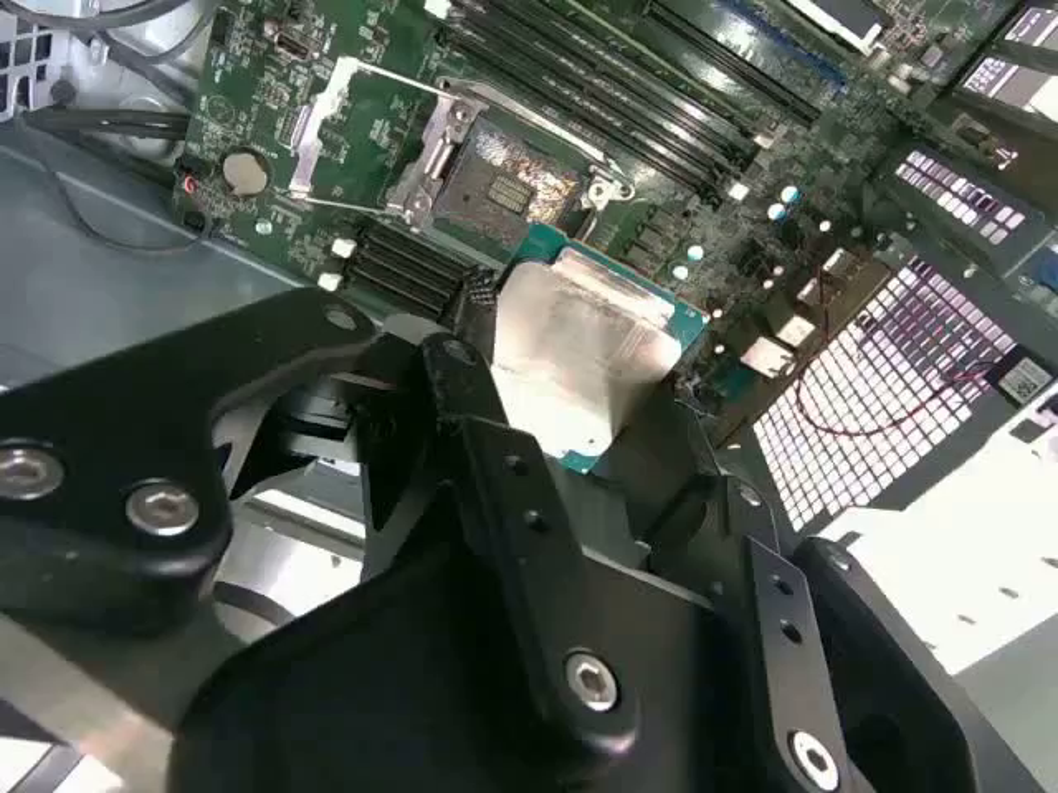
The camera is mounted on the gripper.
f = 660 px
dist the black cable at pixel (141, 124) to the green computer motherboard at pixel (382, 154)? 4.5 inches
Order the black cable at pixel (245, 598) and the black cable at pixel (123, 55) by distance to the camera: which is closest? the black cable at pixel (123, 55)
